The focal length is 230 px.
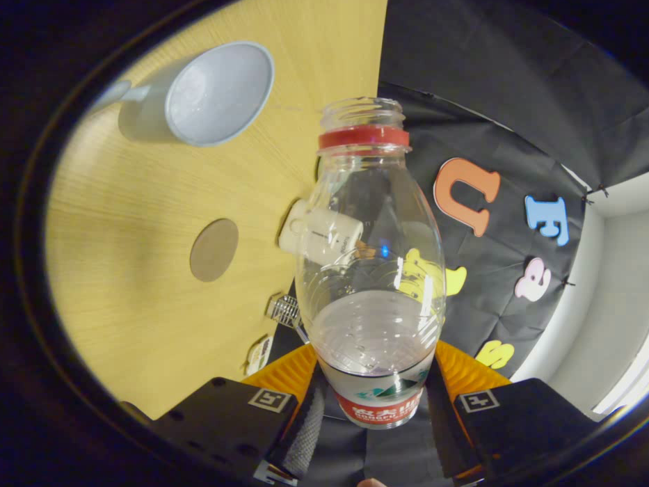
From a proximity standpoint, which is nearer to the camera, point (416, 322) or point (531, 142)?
point (416, 322)

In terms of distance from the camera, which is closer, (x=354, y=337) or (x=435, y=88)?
(x=354, y=337)

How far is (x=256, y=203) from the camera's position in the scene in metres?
0.40

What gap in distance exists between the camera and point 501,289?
794mm

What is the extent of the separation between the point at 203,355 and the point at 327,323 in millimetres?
434

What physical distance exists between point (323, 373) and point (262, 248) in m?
0.41

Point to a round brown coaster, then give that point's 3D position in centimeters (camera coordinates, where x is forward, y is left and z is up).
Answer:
(213, 250), at (33.0, 17.6, -1.0)

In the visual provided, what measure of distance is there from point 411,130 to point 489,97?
452 millimetres

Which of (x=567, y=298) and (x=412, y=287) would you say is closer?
(x=412, y=287)

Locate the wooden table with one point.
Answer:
(126, 201)

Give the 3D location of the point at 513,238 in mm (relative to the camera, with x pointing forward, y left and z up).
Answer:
(791, -858, 34)

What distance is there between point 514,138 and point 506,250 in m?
0.69

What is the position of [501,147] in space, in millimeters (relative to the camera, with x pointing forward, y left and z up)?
(762, -811, 559)

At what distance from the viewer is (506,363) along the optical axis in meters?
0.79

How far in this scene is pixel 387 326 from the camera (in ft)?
0.24

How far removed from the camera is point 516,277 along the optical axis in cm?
79.0

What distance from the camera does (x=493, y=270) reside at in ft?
2.60

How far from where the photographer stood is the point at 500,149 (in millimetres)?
764

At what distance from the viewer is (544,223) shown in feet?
2.58

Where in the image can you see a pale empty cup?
(203,95)
